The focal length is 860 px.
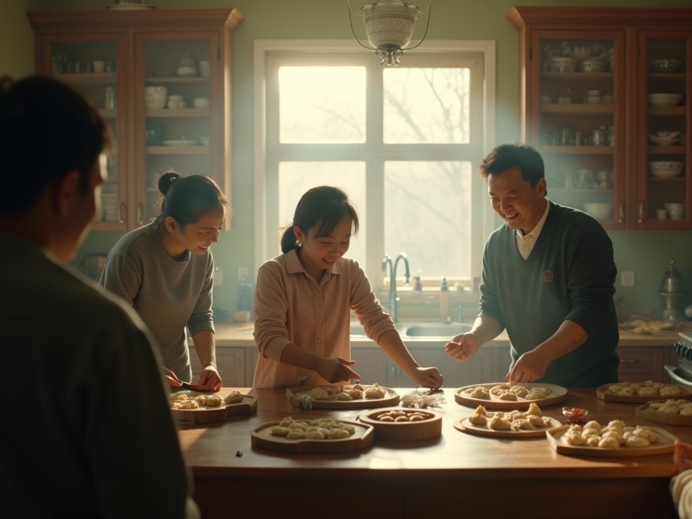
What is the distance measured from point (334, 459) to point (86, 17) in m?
3.46

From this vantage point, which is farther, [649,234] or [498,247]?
[649,234]

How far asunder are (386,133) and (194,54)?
117cm

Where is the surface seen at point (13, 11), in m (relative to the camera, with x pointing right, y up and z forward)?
(-1.75, 1.31, 4.64)

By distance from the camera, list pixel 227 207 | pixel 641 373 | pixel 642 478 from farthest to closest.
pixel 641 373
pixel 227 207
pixel 642 478

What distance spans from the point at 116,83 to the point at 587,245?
2.93m

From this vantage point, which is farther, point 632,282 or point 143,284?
point 632,282

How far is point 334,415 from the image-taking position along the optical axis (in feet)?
8.23

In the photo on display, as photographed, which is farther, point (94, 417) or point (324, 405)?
point (324, 405)

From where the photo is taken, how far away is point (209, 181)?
2963 millimetres

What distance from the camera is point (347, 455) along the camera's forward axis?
2.13 meters

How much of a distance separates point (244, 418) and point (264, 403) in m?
0.19

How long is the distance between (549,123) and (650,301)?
1.24 m

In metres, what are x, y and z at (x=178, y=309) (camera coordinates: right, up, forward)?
(-0.59, -0.18, 3.09)

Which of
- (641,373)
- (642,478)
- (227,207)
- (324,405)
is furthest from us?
(641,373)

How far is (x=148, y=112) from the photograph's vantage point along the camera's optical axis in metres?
4.78

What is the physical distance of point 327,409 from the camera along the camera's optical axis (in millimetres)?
2589

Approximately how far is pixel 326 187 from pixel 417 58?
7.90ft

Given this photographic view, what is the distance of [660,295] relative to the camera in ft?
16.3

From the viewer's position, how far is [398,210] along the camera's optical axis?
514cm

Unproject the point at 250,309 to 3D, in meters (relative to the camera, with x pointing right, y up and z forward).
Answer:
(-0.55, -0.29, 4.98)

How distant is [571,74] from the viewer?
465 centimetres

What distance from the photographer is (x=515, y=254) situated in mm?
3161
